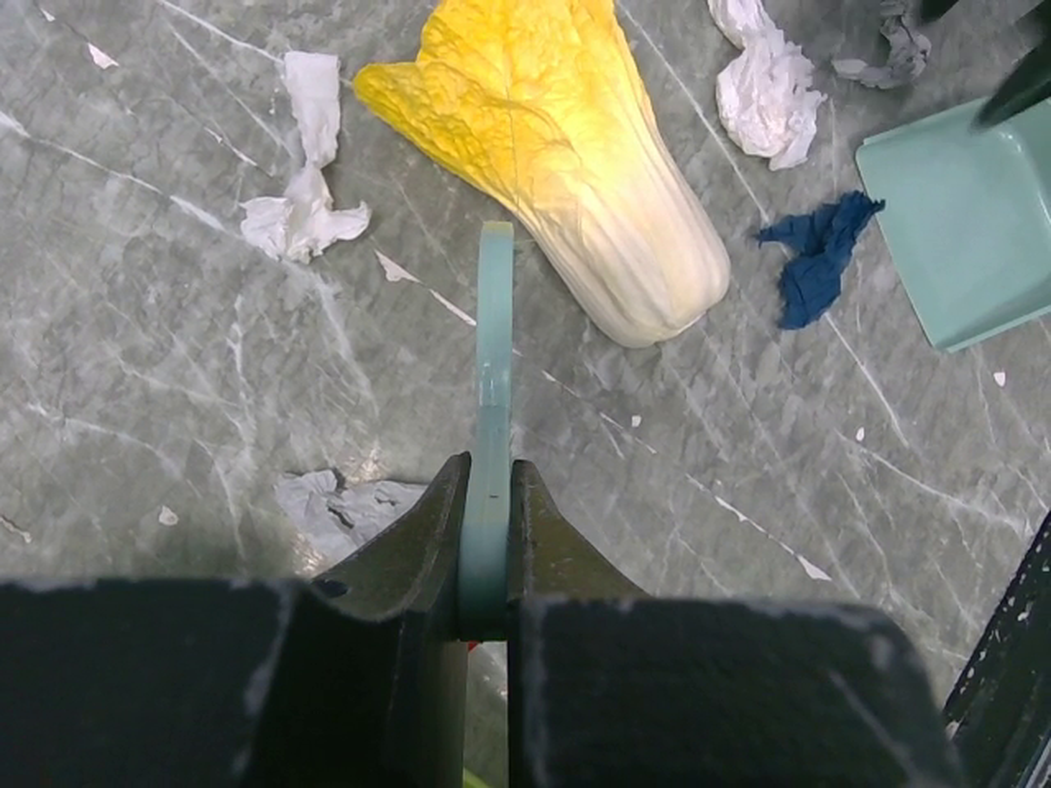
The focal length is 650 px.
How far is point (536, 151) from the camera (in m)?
0.297
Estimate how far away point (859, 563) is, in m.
0.384
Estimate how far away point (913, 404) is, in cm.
39.8
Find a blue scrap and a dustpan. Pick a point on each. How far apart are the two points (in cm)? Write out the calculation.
Blue scrap: pixel (823, 237), depth ≈ 39.0 cm
Dustpan: pixel (964, 222), depth ≈ 41.4 cm
Offset in the image plane ≈ 10.5 cm
Depth offset = 41.4 - 39.0 = 2.4 cm
Total distance = √(offset in the image plane² + depth offset²) = √(10.5² + 2.4²) = 10.8 cm
